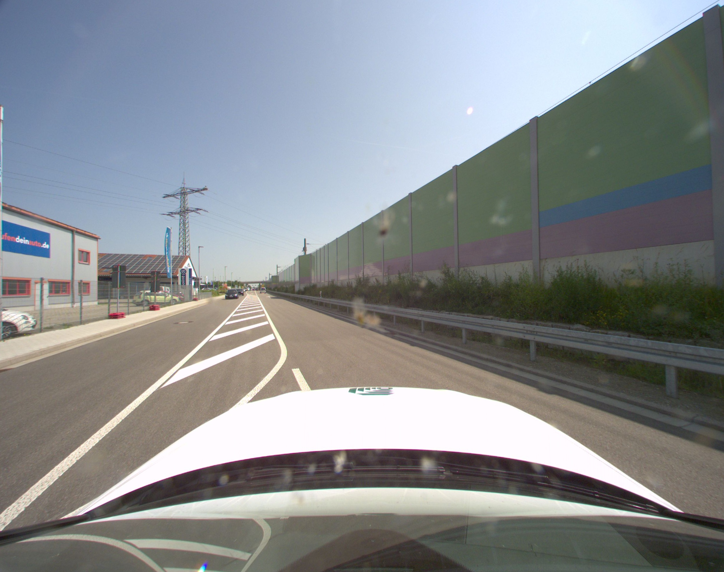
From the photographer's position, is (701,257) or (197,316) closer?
(701,257)

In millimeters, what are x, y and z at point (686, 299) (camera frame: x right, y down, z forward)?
(5819, 272, 4934)

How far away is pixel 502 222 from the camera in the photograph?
9.99 metres

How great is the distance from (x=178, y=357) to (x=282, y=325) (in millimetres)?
5195

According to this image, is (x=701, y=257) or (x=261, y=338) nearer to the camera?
(x=701, y=257)

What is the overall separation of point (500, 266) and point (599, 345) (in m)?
5.97

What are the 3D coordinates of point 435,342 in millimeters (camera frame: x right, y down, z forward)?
(1948, 1625, 7700)

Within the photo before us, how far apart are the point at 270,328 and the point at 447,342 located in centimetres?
667

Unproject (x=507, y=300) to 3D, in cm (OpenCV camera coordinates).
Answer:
(455, 53, 876)

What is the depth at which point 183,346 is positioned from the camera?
7698 millimetres

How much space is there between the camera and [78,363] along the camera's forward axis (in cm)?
635

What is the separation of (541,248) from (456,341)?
4.25m

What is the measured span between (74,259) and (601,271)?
3873 centimetres

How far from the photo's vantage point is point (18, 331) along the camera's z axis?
9.32 meters

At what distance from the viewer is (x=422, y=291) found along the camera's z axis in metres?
12.9

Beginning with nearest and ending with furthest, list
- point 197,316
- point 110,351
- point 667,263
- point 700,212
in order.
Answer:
point 700,212 < point 667,263 < point 110,351 < point 197,316

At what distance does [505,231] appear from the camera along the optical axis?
988 centimetres

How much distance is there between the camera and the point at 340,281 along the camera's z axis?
28846 millimetres

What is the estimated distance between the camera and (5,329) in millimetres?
9179

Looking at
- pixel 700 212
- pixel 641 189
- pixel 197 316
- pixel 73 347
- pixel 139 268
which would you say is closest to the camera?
pixel 700 212

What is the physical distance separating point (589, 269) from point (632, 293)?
5.87ft

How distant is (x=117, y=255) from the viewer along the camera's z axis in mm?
54259

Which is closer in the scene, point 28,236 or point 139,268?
point 28,236
